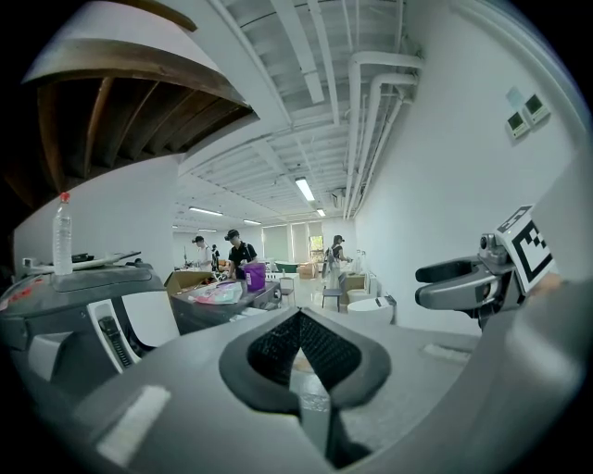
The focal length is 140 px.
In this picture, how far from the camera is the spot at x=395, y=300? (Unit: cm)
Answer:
160.1 cm or so.
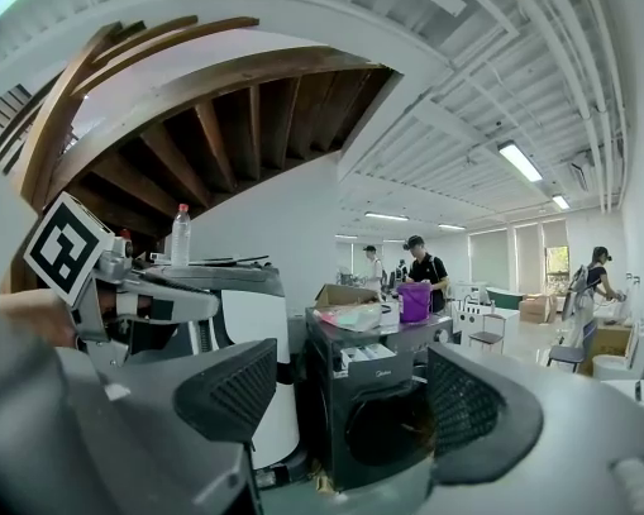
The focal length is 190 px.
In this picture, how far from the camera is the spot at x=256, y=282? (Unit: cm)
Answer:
68.8 cm or so.
